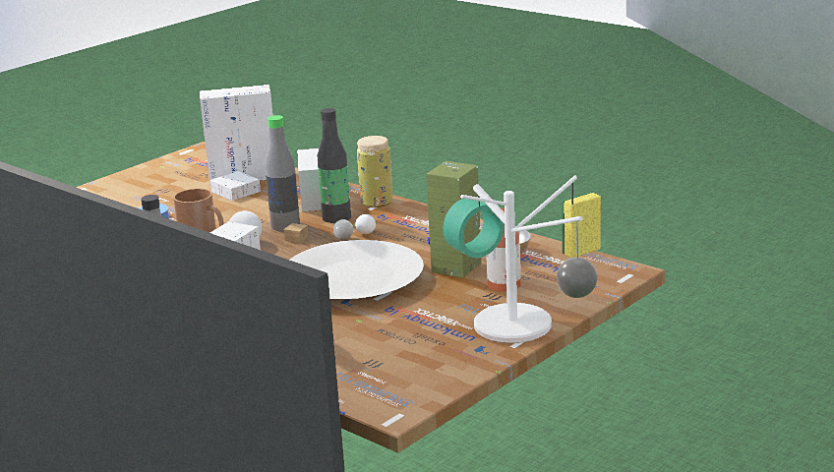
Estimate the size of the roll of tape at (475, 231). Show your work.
True size ≈ 10.7 cm
Endpoints: (451, 207), (493, 250)
Size in the image = √((493 − 451)² + (250 − 207)²) = 60 px
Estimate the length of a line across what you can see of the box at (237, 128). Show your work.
True size ≈ 18.6 cm
Endpoints: (234, 89), (242, 172)
Size in the image = √((242 − 234)² + (172 − 89)²) = 83 px
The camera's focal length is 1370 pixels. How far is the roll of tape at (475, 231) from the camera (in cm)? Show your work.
Depth = focal length × true size ÷ size in the image = 1370 × 10.7 ÷ 60 = 244.3 cm
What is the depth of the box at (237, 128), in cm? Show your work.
Depth = focal length × true size ÷ size in the image = 1370 × 18.6 ÷ 83 = 307.0 cm
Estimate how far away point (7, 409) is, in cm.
254.4
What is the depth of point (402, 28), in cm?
765.1
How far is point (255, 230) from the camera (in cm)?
259.6
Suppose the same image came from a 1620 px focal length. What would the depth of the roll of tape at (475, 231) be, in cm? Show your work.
Depth = focal length × true size ÷ size in the image = 1620 × 10.7 ÷ 60 = 288.9 cm
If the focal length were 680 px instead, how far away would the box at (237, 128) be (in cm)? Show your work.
Depth = focal length × true size ÷ size in the image = 680 × 18.6 ÷ 83 = 152.4 cm
